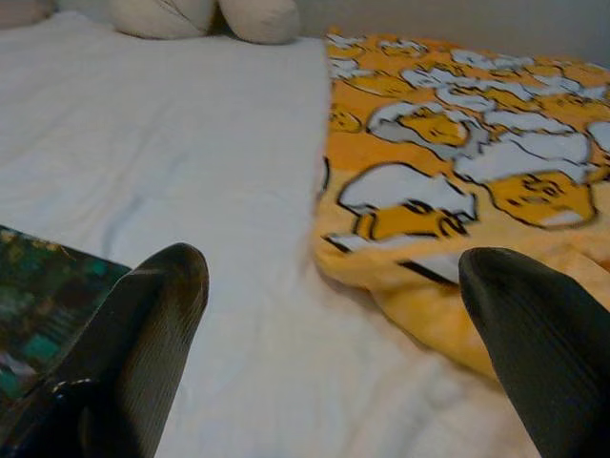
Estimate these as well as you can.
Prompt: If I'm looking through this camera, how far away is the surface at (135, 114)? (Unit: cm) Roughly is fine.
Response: It's 56 centimeters away.

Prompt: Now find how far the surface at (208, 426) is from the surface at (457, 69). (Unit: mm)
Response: Estimated: 889 millimeters.

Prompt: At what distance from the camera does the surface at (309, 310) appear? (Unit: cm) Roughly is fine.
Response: Looks like 28 centimeters.

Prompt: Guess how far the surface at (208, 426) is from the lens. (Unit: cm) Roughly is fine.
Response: The camera is 21 centimeters from the surface at (208, 426).

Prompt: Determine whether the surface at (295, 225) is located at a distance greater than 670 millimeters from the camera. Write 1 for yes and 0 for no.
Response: 0

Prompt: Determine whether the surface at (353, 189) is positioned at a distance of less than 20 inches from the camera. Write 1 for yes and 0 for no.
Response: 1

